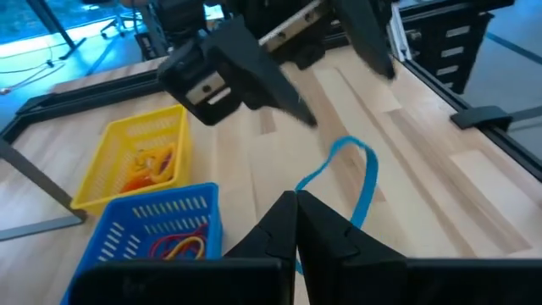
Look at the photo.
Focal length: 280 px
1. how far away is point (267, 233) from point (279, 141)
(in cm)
about 31 cm
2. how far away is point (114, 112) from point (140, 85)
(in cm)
about 8 cm
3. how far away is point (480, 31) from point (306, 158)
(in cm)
about 51 cm
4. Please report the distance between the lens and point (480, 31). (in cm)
about 55 cm
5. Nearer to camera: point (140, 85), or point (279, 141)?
point (279, 141)
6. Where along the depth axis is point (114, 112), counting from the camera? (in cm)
about 53 cm
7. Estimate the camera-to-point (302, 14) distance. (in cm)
about 16 cm
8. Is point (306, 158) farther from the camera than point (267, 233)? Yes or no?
yes
